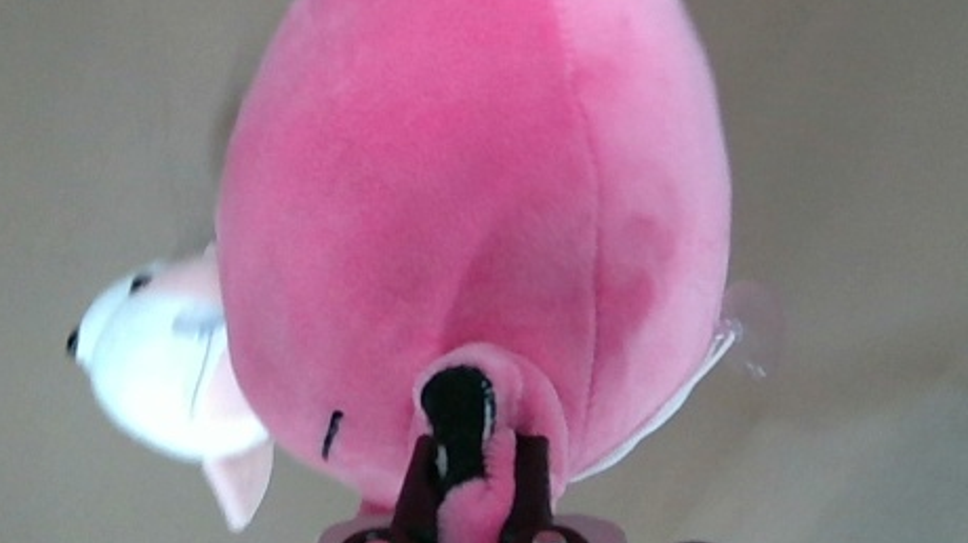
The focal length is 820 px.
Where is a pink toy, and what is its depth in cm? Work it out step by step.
Pixel: (476, 179)
Endpoints: (243, 109), (672, 410)
Apparent size = √((672 - 243)² + (410 - 109)²) = 524 px
True size ≈ 11.5 cm
Depth = focal length · true size / apparent size = 820 · 11.5 / 524 = 18.0 cm
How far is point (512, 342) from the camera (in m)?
0.156
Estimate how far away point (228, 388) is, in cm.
37.6
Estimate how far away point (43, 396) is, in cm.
57.2
